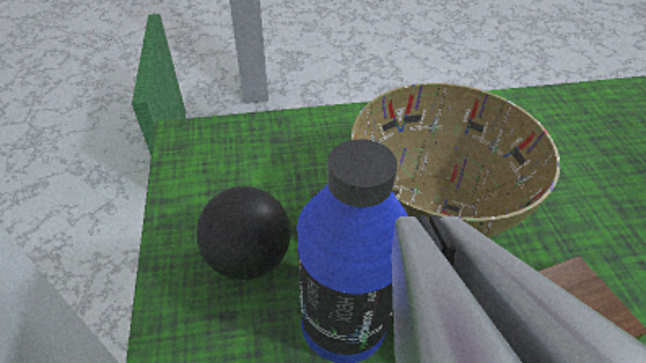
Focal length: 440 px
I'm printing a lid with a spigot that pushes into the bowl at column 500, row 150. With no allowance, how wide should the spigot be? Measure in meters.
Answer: 0.140
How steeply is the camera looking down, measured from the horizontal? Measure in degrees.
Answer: 46
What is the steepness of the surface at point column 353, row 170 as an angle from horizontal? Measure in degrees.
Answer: 0
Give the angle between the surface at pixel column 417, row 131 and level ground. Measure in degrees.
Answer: 61
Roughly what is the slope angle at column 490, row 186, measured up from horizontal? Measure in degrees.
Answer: 52
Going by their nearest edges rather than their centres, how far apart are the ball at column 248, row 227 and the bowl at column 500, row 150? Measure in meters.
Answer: 0.057
